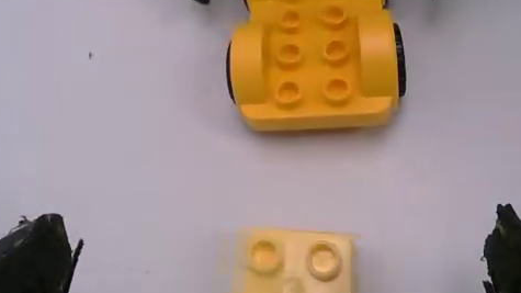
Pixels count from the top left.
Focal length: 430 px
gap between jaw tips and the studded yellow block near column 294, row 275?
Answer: 0.026 meters.
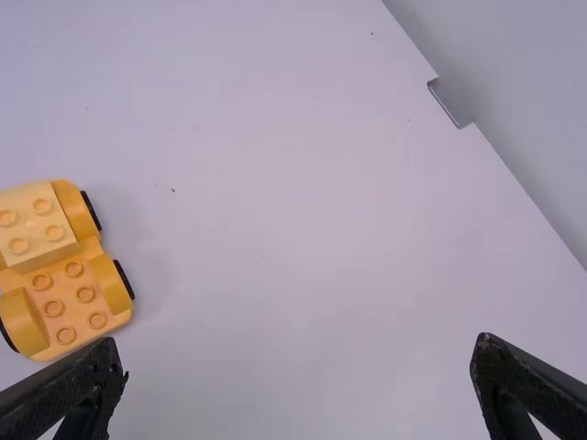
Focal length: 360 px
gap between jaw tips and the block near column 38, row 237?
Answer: 0.161 meters.
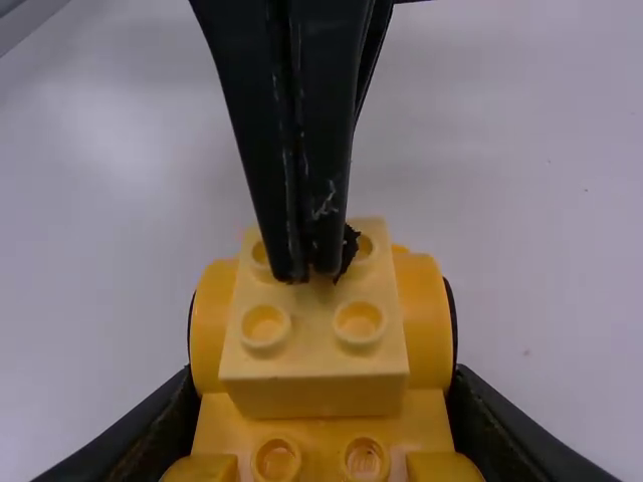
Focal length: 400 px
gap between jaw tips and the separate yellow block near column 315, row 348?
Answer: 0.031 meters.
